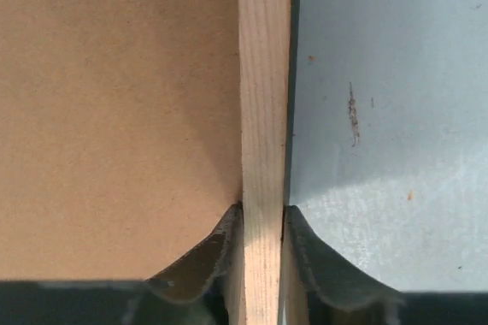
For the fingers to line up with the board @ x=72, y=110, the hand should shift 0.077 m left.
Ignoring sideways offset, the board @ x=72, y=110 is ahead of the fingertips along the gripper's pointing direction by 0.032 m.
